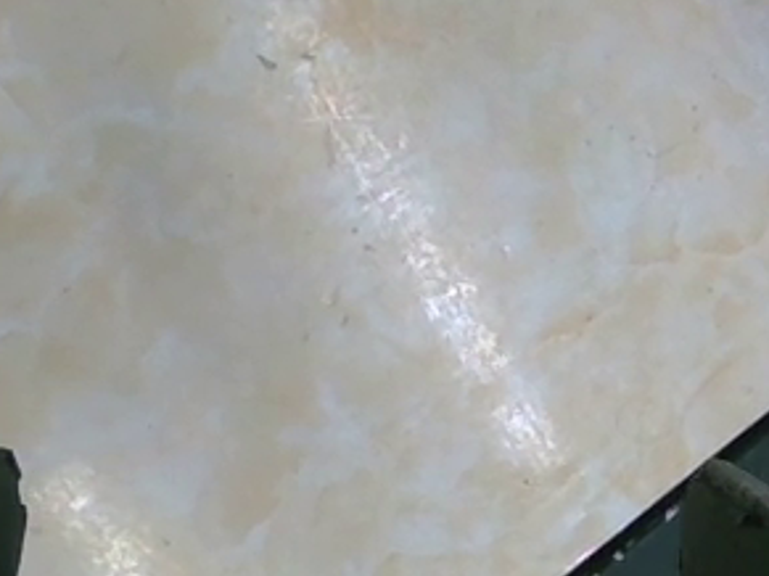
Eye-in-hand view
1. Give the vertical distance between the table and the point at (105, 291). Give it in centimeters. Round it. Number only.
0
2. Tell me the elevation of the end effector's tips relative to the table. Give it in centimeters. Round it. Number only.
16
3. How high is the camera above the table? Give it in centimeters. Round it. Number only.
30
